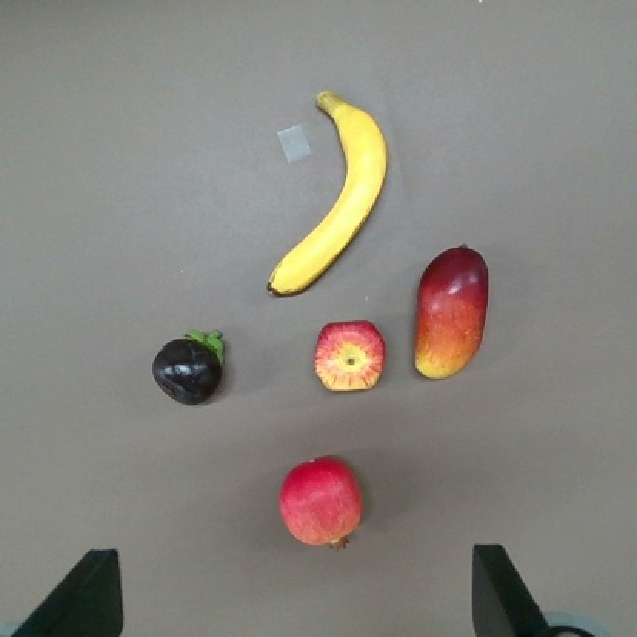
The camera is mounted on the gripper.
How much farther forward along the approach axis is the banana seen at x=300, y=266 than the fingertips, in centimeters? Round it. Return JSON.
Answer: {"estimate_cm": 38}
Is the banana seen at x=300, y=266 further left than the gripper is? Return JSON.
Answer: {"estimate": true}
